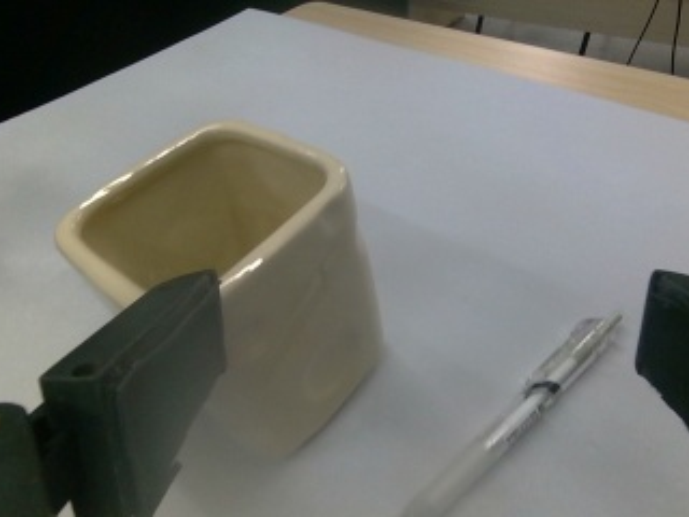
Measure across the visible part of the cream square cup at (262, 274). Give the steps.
Actual size ≈ 12.3 cm
Opposite edges: (155, 157), (360, 381)
Size in the image = √((360 − 155)² + (381 − 157)²) = 304 px
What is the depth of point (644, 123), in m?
0.33
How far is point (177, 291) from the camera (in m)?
0.08
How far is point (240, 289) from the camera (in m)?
0.13
